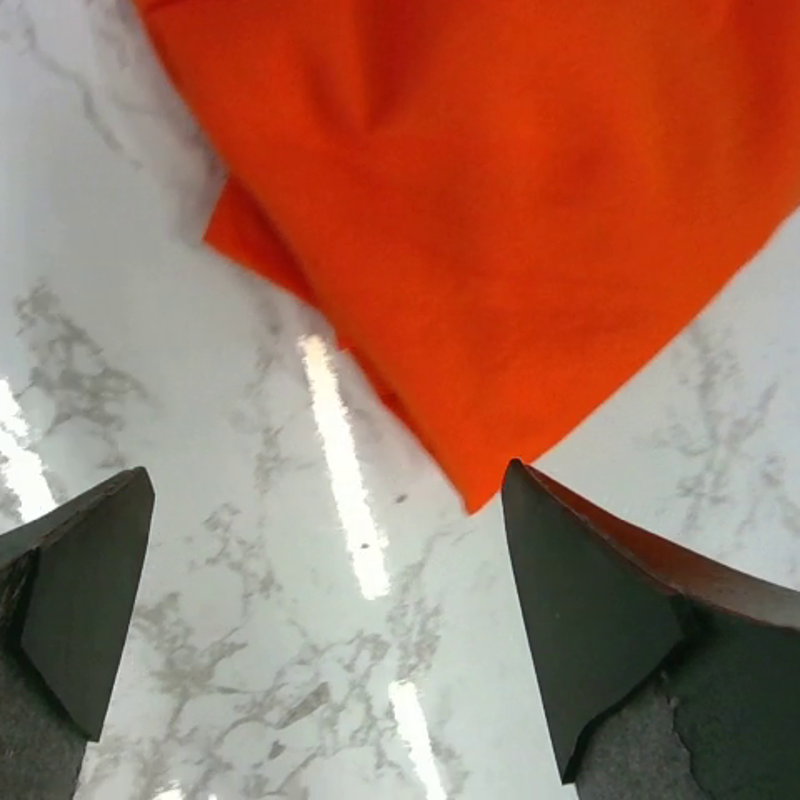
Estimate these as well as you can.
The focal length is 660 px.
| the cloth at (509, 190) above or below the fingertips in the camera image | Above. |
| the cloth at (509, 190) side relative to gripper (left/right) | Right. |
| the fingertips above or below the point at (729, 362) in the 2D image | Below. |
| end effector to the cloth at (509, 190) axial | 9.5 centimeters. |
